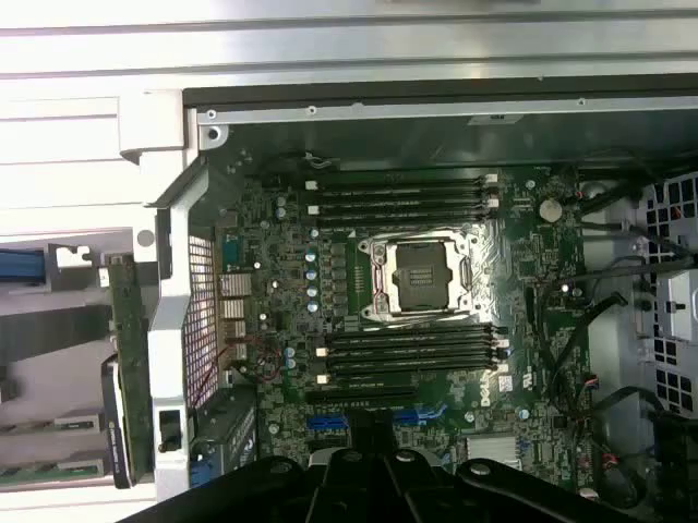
Between point (x=606, y=487) and point (x=435, y=136), the nearer to the camera turns out to be point (x=435, y=136).
From the viewpoint of this photo, point (x=239, y=450) is 291mm away.
The distance between the lens and point (x=668, y=105) is 224mm.
Checking point (x=221, y=137) against point (x=297, y=311), the farther from the camera turns out to be point (x=297, y=311).
Measured in 3D, the distance from point (x=435, y=136) to point (x=239, y=450) is 245mm.
